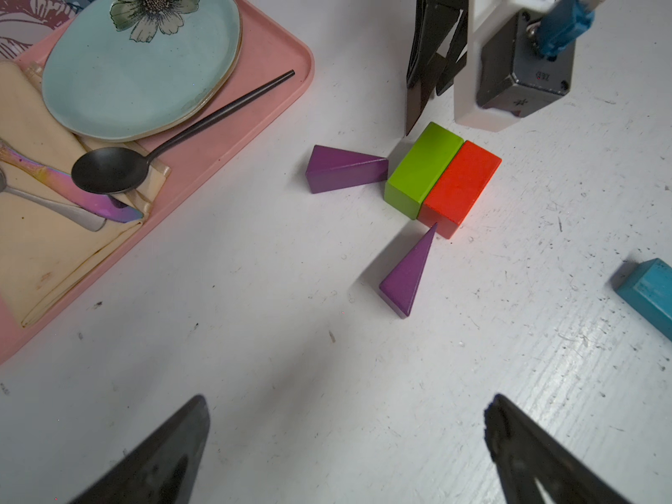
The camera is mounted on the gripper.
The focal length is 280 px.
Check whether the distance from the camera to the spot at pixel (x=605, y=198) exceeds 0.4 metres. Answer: No.
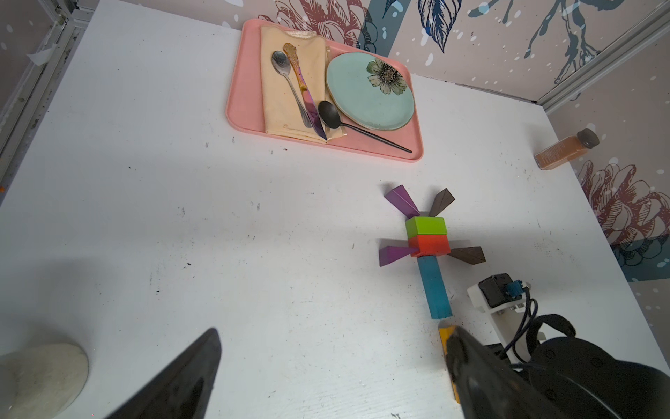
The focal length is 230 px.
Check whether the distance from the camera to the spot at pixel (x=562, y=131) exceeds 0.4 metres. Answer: Yes.
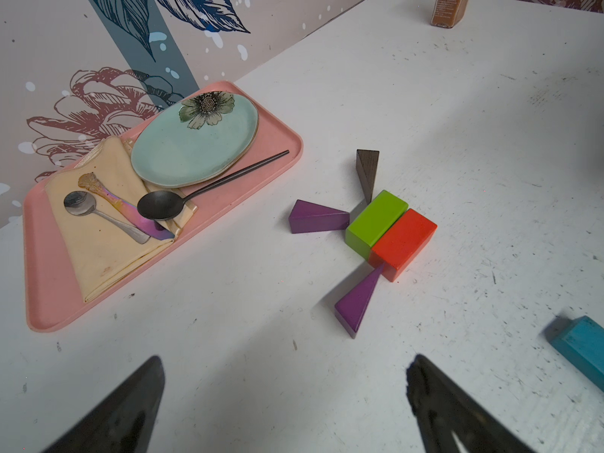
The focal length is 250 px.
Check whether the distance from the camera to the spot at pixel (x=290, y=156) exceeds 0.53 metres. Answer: No.
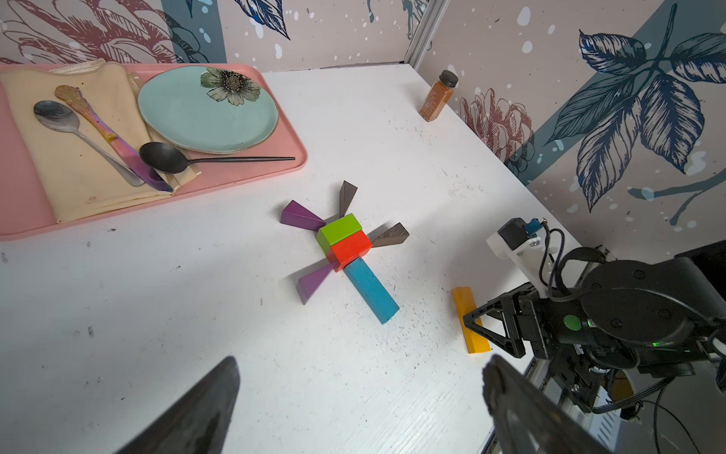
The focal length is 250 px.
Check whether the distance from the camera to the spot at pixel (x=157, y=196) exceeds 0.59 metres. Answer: No.
